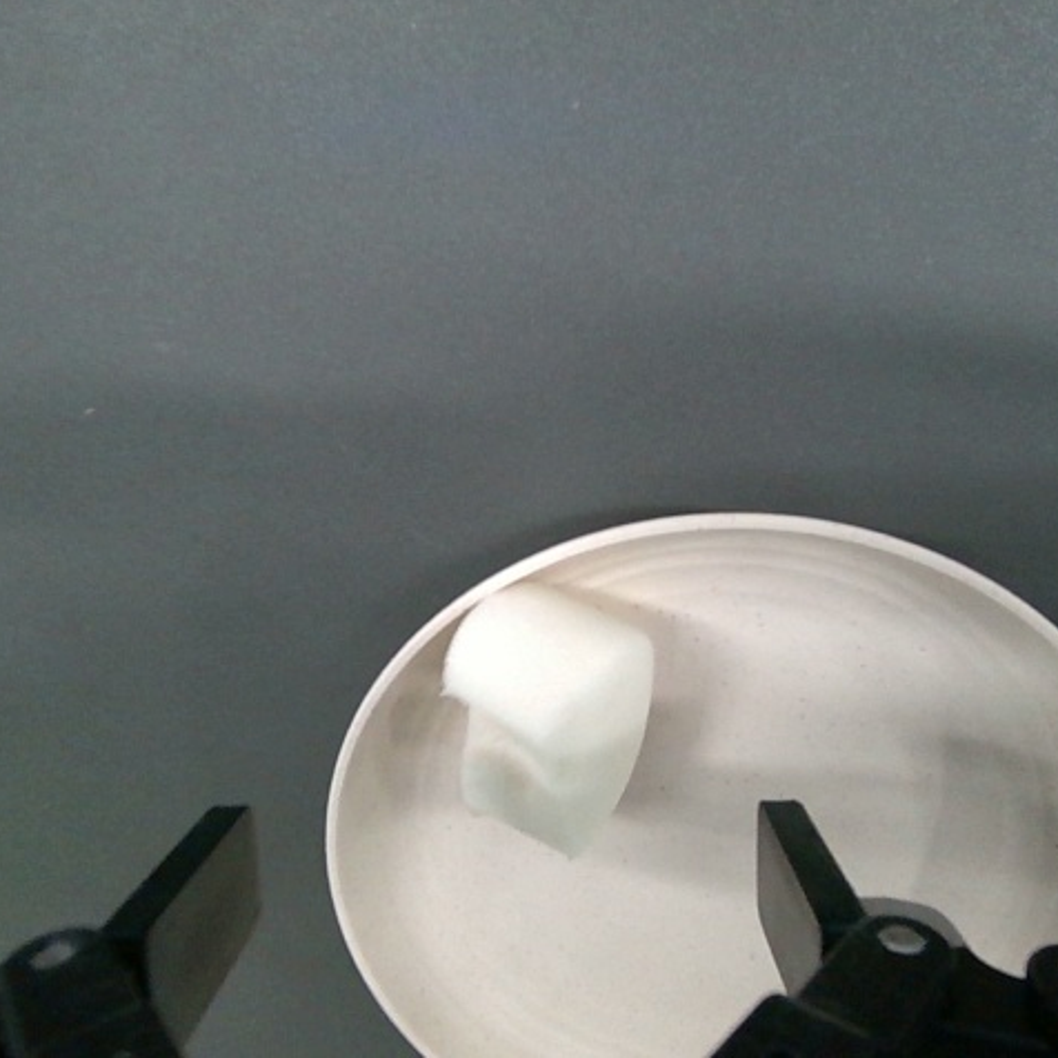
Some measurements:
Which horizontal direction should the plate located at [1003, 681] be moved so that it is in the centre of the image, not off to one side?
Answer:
Left.
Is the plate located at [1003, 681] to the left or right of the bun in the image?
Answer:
Right.
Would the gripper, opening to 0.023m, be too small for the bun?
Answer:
Yes.
